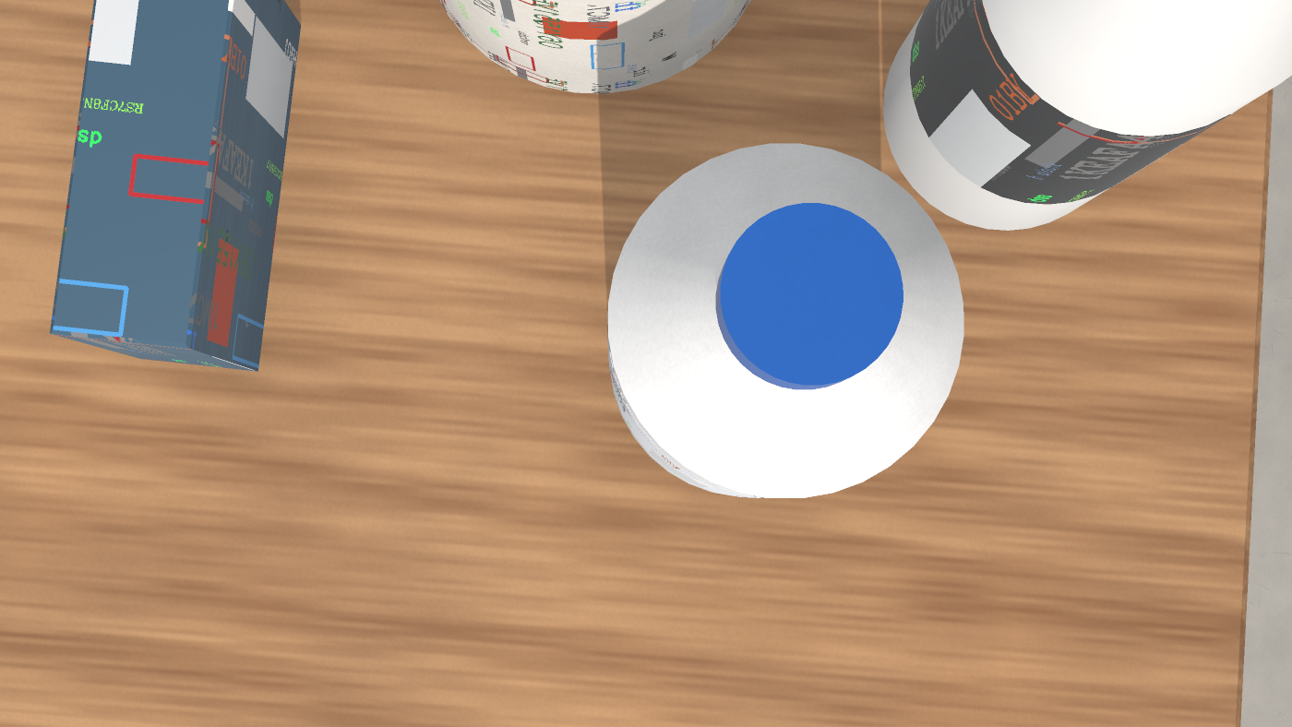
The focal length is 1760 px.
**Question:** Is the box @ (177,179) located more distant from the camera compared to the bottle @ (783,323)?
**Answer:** Yes

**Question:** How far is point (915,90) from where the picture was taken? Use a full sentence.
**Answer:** The depth of point (915,90) is 38.8 cm.

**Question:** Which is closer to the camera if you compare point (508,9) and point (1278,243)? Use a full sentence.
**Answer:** In the depth comparison of point (508,9) and point (1278,243), the closer one is point (508,9).

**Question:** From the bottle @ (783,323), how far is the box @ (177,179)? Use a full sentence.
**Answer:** distance from the bottle @ (783,323) to the box @ (177,179) is roughly 14.2 cm

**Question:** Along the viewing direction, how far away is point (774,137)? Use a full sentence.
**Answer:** Point (774,137) sits 43.2 cm from the camera.

